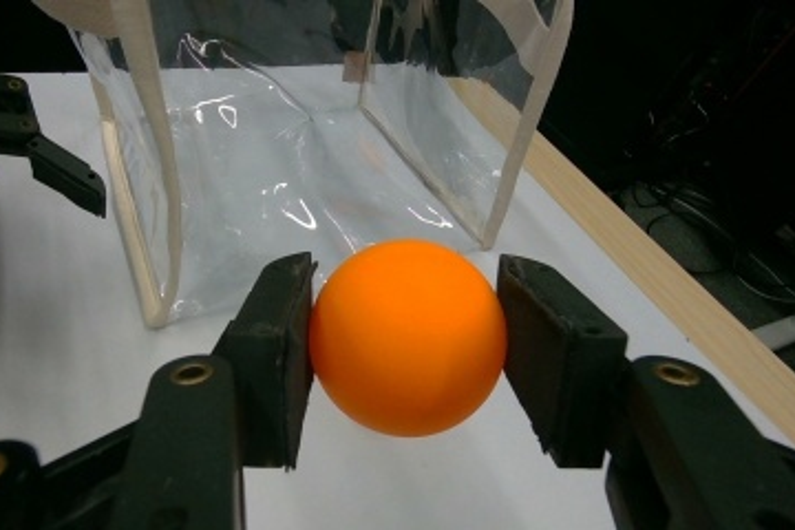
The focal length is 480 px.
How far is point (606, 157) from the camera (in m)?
1.548
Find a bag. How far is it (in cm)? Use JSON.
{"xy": [303, 115], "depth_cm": 42.6}
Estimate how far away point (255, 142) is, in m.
0.393
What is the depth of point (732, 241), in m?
1.508
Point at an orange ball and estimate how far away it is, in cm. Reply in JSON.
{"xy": [407, 332], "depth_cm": 8.0}
